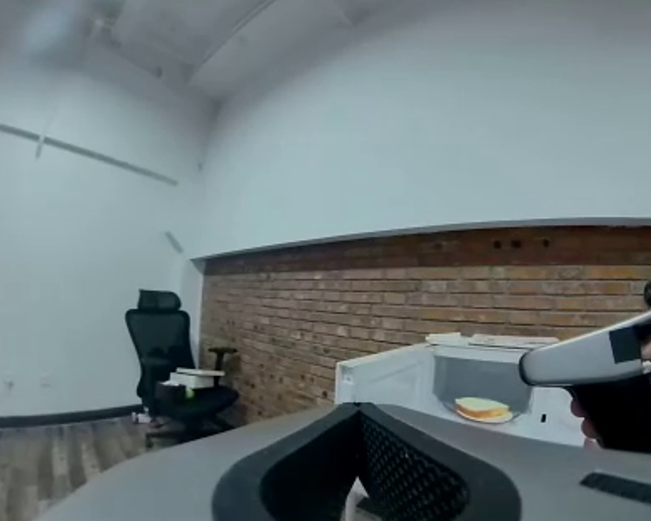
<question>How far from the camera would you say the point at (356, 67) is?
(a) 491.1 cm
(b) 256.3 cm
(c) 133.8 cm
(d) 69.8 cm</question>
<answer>c</answer>
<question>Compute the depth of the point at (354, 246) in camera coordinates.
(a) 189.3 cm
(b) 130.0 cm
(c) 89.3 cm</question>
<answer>b</answer>
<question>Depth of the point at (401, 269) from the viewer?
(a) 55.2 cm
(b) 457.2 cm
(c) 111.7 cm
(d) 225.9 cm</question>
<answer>c</answer>
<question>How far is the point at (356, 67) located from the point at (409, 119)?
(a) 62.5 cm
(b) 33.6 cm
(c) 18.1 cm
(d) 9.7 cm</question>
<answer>a</answer>
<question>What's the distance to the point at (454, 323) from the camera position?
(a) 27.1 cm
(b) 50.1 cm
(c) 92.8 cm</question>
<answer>c</answer>
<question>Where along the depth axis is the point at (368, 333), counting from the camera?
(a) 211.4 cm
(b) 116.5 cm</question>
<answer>b</answer>
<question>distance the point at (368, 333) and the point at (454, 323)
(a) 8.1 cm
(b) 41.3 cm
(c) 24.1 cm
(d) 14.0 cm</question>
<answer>b</answer>
